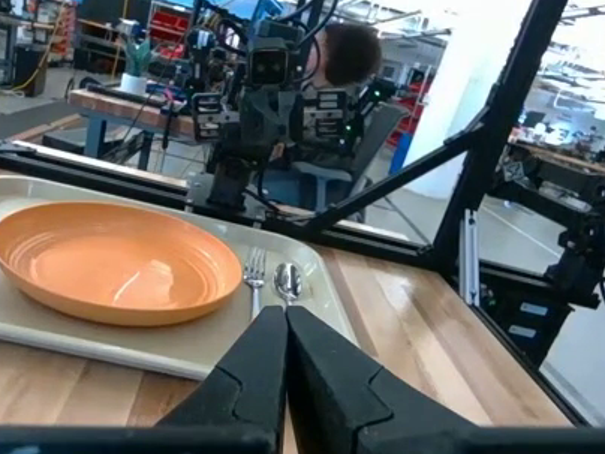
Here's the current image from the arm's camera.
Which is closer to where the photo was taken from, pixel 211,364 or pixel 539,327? pixel 211,364
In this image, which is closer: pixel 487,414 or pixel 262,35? pixel 487,414
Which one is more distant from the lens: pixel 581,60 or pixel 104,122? pixel 581,60
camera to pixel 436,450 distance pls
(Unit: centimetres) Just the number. 4.3
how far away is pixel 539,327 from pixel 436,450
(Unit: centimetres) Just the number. 95.5
